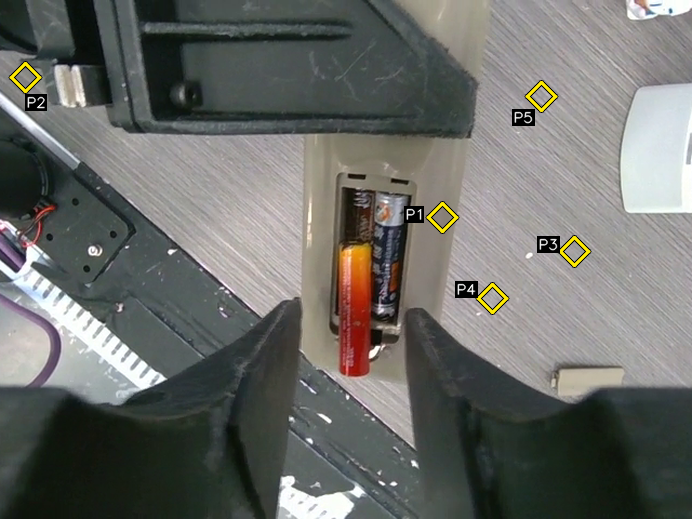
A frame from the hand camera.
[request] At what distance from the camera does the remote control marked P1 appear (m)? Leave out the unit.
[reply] 0.141
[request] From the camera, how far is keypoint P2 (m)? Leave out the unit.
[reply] 0.382
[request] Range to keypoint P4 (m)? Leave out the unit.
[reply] 0.379
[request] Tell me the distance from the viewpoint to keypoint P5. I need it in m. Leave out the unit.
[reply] 0.344
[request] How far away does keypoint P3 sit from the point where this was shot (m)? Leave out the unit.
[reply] 0.365
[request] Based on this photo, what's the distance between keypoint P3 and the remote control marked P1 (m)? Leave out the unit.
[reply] 0.271
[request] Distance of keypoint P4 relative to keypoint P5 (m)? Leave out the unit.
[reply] 0.160
